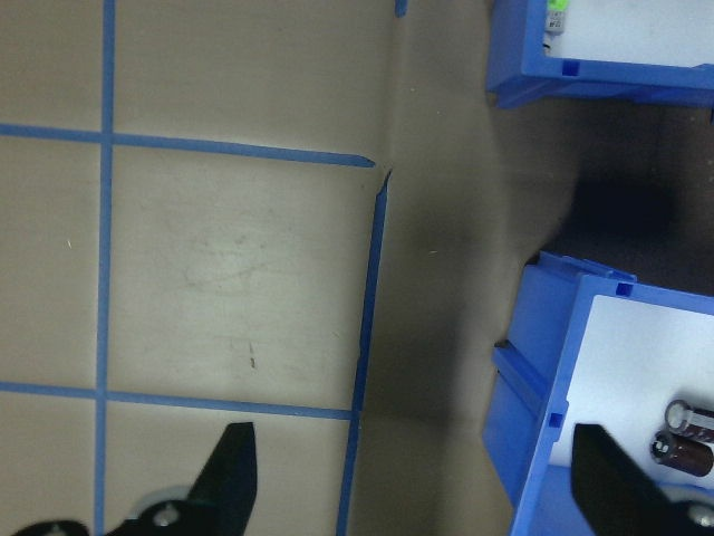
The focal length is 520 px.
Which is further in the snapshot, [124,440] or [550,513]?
[124,440]

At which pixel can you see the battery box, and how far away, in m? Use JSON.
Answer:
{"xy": [547, 370], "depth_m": 0.381}

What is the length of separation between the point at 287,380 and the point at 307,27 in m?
0.311

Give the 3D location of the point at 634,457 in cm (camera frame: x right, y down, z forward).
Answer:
(25.5, 17.7, 48.2)

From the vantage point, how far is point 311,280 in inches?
18.39

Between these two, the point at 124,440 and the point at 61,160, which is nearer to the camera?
the point at 61,160

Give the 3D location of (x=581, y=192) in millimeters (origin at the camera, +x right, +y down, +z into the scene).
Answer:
(195, -67, 457)

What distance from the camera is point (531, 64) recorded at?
32.4cm

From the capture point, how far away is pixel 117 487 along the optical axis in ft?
1.636

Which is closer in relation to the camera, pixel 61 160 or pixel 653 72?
pixel 653 72

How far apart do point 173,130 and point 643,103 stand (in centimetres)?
40.5

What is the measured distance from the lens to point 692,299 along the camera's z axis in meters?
0.341

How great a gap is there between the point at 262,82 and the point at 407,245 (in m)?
0.187

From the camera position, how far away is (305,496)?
0.504 meters

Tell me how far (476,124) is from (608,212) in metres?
0.143

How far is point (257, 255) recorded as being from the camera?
462 mm

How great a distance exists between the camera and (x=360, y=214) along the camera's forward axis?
1.502ft

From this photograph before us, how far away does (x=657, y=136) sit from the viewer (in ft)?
1.477
